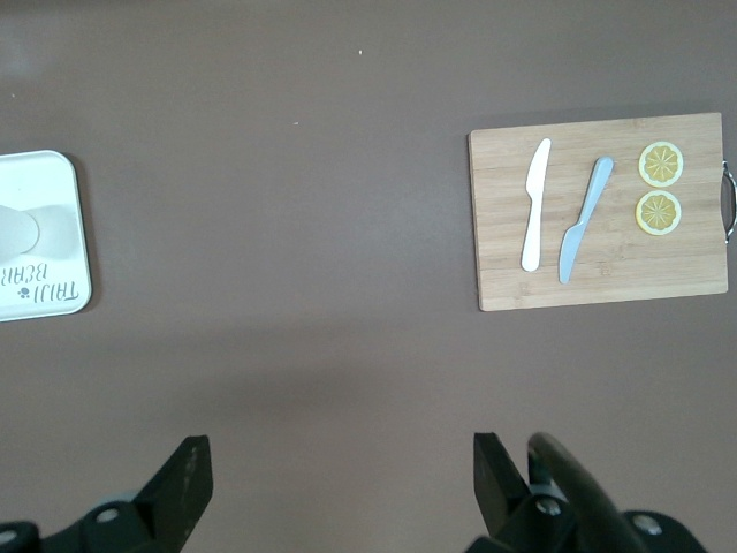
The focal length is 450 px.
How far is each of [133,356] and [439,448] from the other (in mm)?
440

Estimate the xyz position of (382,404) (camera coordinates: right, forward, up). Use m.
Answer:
(0.016, 0.609, -0.173)

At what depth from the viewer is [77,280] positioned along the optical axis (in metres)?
0.60

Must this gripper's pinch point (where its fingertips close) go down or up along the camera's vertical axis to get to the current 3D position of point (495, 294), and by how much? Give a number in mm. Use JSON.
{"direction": "up", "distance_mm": 38}

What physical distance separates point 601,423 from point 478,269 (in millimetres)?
274

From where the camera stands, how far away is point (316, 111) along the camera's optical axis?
595mm

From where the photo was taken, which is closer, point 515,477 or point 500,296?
point 515,477

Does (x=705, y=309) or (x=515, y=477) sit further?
(x=705, y=309)

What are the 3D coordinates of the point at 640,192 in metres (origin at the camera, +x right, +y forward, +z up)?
(0.356, 0.584, 0.113)

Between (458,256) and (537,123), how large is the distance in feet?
0.67

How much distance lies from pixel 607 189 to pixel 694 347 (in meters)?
0.25

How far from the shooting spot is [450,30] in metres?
0.59

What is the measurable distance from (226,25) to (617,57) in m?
0.52

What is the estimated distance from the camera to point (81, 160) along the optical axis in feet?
1.97

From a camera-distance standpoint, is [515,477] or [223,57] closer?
[515,477]

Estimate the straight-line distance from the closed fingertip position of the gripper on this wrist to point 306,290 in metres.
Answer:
0.45

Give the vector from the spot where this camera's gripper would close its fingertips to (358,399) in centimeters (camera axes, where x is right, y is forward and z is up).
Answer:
(-0.6, 44.5, -10.5)

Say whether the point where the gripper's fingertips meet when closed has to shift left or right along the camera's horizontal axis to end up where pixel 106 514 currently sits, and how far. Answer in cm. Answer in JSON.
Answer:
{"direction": "left", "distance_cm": 5.1}

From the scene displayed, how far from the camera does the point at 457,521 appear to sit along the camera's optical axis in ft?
2.01

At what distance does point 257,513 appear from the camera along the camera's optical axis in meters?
0.62

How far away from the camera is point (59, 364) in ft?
2.00

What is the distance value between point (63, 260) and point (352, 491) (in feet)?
1.66

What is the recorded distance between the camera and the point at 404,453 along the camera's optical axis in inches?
24.05

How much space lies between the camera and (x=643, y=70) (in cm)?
58.9

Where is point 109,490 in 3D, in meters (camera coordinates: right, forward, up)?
(-0.365, 0.617, -0.296)
